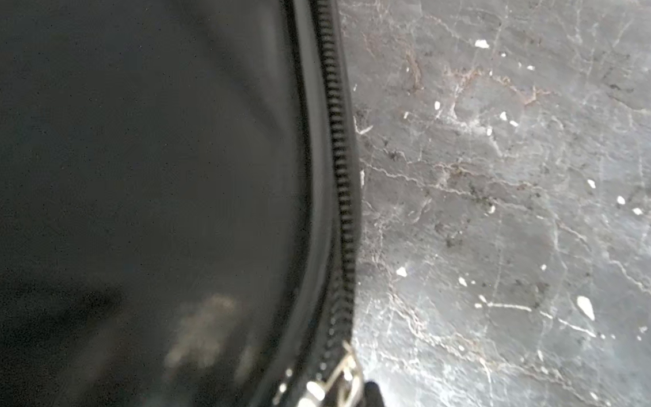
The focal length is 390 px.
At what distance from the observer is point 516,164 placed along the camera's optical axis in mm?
170

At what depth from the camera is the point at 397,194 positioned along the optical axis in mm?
179

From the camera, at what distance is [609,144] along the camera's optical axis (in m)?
0.163

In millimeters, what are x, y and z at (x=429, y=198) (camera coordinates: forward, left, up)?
(176, -49, 3)

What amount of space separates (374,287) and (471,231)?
0.049 metres

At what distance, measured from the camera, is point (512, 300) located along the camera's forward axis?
161mm

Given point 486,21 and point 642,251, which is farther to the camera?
point 486,21

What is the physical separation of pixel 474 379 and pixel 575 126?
115 millimetres

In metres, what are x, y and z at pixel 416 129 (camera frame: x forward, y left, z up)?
(0.183, -0.045, 0.034)

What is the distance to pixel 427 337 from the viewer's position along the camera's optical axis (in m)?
0.166

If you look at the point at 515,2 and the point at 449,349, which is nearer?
the point at 449,349

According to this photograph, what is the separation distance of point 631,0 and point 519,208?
4.58 inches

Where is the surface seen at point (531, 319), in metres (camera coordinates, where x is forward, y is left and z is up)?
(0.158, -0.088, -0.045)

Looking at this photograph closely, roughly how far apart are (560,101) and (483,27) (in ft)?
0.170

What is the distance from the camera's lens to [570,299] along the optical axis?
6.15 inches

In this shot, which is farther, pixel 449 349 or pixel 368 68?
pixel 368 68

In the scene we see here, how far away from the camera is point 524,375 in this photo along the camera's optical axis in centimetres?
15.5

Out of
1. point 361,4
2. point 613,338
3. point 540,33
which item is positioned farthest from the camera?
point 361,4

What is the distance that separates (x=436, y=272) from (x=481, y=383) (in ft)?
0.146

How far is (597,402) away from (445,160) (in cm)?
11.0

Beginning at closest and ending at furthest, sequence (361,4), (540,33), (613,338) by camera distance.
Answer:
(613,338) < (540,33) < (361,4)

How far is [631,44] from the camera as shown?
0.169m

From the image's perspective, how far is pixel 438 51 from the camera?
0.188 metres
